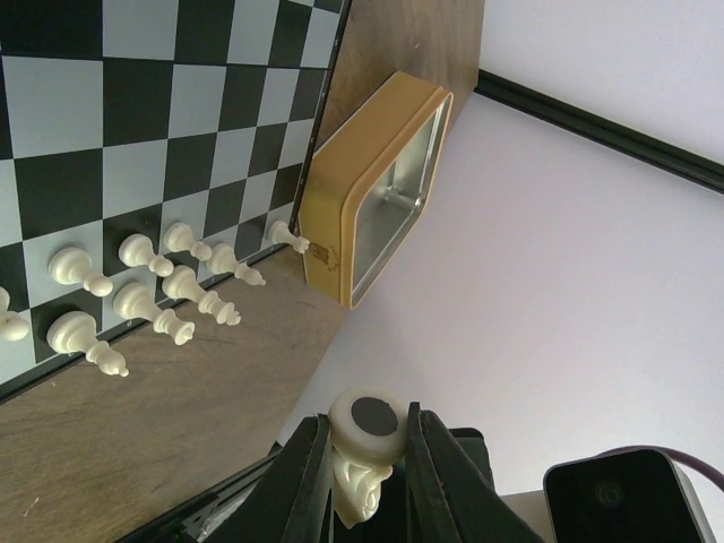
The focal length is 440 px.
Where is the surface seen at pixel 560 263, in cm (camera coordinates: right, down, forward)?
(31.6, -2.0, 71.9)

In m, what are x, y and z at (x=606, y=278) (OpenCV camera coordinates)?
(0.384, 0.005, 0.703)

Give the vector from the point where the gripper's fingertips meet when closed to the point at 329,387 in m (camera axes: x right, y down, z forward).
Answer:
(-0.063, 0.155, 0.655)

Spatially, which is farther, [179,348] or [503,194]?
[503,194]

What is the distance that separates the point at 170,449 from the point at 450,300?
0.485 m

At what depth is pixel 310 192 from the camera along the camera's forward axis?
0.355 metres

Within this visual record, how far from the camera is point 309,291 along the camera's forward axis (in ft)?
1.660

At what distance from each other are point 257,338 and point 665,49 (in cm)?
59.2

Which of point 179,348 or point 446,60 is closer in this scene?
point 179,348

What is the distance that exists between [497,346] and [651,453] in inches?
22.87

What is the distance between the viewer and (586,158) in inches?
29.18

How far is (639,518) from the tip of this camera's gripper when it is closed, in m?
0.104

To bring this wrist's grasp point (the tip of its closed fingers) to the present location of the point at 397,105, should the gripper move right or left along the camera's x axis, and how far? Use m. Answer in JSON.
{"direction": "right", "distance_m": 0.027}

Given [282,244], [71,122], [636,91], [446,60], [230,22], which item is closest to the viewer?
[71,122]

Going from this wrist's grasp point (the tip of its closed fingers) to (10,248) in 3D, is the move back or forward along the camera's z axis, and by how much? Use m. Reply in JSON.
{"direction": "forward", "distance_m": 0.061}

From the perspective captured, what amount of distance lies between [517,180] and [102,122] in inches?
27.49

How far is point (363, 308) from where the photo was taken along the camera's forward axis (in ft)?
2.501

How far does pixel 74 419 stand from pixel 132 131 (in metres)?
0.179

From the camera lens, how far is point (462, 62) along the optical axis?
0.610m

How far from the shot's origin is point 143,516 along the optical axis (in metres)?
0.403

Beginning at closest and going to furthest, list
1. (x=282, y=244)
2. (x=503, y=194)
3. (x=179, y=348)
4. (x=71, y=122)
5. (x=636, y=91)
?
(x=71, y=122), (x=179, y=348), (x=282, y=244), (x=636, y=91), (x=503, y=194)

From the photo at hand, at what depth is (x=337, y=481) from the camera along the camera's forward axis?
9.1cm

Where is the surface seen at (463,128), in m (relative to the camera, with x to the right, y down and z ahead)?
(0.173, -0.262, 0.789)

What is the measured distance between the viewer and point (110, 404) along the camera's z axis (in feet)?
0.917

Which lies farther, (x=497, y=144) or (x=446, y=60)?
(x=497, y=144)

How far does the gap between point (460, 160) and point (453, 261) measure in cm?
18.4

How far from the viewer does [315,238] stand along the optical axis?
1.314 ft
